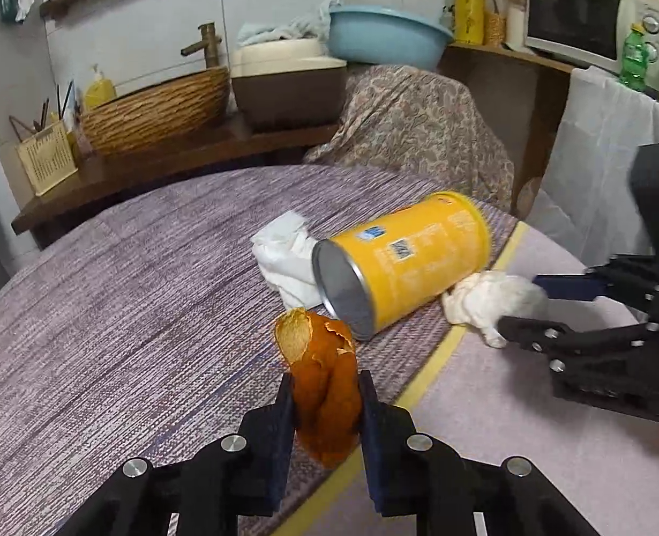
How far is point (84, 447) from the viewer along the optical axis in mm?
146

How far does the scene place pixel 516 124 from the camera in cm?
90.6

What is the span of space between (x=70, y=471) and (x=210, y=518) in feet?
0.602

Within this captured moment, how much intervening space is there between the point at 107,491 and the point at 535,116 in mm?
1163

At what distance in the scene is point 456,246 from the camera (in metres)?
0.204

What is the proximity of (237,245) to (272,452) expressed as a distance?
0.821 ft

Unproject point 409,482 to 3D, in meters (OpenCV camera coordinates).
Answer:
(0.019, 0.049, 0.063)

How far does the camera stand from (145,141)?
1.892 feet

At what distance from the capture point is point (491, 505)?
0.187ft

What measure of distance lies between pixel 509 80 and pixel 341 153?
73.0 centimetres

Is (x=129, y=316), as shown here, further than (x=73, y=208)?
No

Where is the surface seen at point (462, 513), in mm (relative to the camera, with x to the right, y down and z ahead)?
(26, 47, 47)

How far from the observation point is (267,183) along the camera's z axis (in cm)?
40.3

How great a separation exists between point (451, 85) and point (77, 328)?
32.17 inches

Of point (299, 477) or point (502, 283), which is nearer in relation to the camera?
point (299, 477)

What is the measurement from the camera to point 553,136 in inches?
29.68

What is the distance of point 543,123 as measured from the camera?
782 millimetres

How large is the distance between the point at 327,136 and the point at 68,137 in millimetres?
683

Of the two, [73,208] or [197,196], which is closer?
[197,196]

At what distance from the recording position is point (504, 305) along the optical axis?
0.198 metres

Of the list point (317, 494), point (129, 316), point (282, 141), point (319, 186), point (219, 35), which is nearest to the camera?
point (317, 494)

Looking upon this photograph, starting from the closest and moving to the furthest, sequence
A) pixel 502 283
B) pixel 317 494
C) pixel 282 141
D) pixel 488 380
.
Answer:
pixel 317 494
pixel 488 380
pixel 502 283
pixel 282 141

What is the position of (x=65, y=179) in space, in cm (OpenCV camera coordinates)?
(-67.0, -24.5, 61.7)
